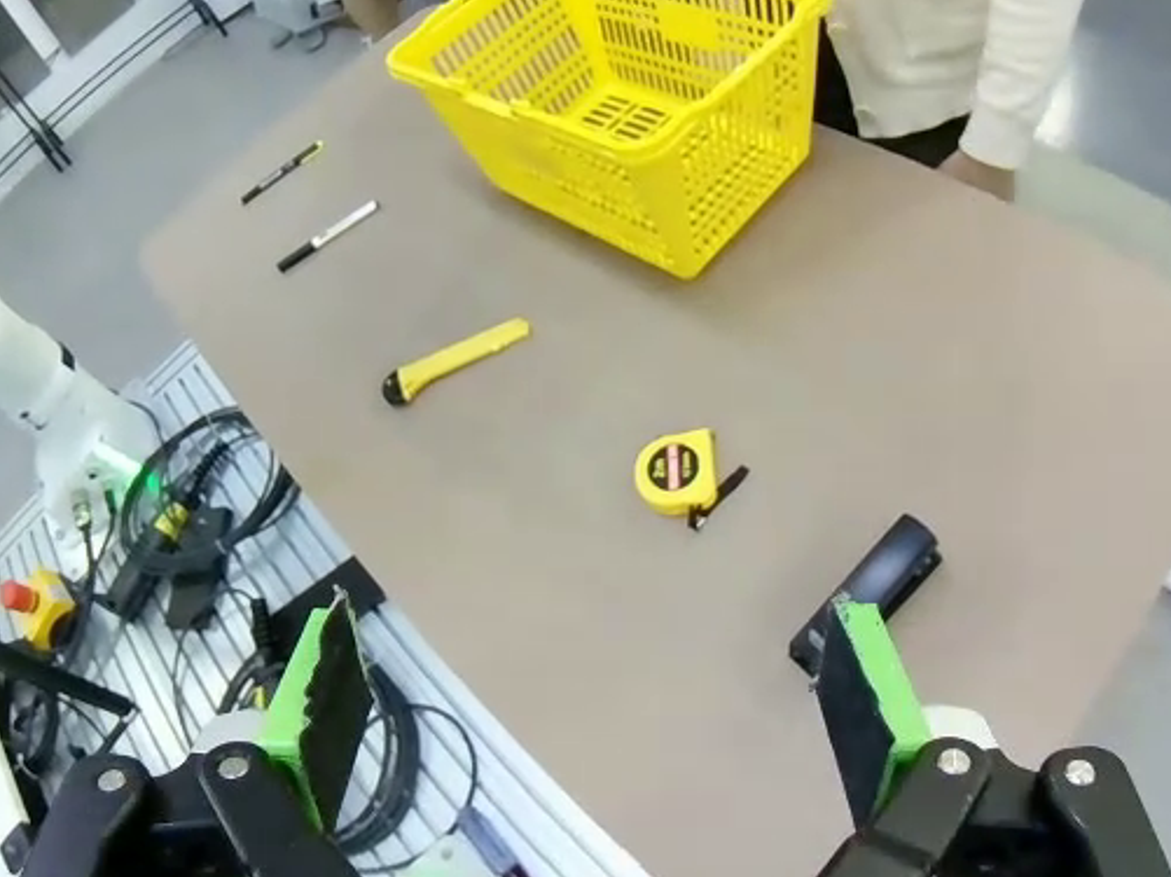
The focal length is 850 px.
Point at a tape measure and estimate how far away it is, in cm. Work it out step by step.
Pixel: (681, 482)
Opposite edges: (652, 508), (713, 446)
Size in the image = √((713 - 652)² + (508 - 446)²) = 87 px
Real size ≈ 6.3 cm
Distance = focal length × real size / size in the image = 850 × 6.3 / 87 = 61.6 cm
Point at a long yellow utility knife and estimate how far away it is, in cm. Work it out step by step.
Pixel: (400, 387)
Opposite edges: (384, 396), (523, 318)
Size in the image = √((523 - 384)² + (396 - 318)²) = 159 px
Real size ≈ 14.3 cm
Distance = focal length × real size / size in the image = 850 × 14.3 / 159 = 76.4 cm
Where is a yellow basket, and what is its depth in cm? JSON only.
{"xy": [622, 78], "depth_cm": 90.9}
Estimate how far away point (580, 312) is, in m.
0.754
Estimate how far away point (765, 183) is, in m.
0.719
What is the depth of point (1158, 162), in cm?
174.8
